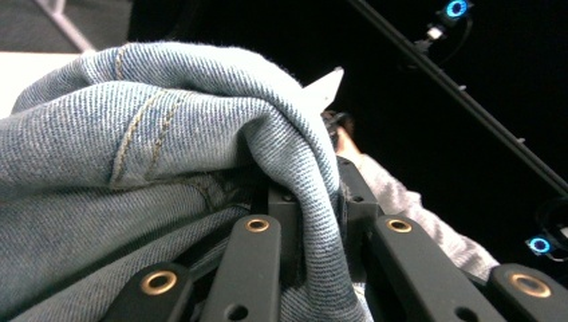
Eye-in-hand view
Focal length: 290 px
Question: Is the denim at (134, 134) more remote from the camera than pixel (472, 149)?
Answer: no

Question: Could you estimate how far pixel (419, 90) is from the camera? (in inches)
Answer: It's 49.2in away.

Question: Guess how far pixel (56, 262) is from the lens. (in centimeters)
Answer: Pixel (56, 262) sits about 8.5cm away.

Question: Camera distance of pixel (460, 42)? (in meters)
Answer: Around 1.154m.

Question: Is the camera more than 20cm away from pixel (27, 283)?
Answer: no

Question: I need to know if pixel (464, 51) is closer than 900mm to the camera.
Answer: no

